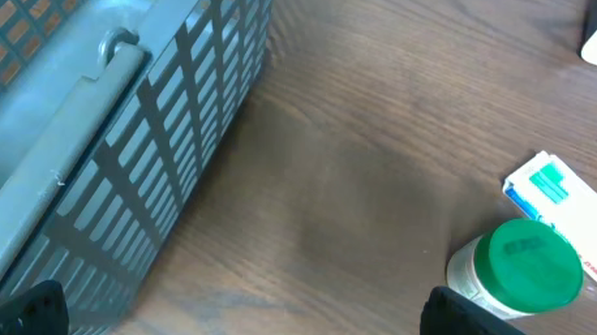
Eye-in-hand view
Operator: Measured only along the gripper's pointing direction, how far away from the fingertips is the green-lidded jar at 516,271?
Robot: About 16 centimetres along the axis.
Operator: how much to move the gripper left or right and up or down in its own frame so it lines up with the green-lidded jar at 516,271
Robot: Shift 19 centimetres right and 13 centimetres down.
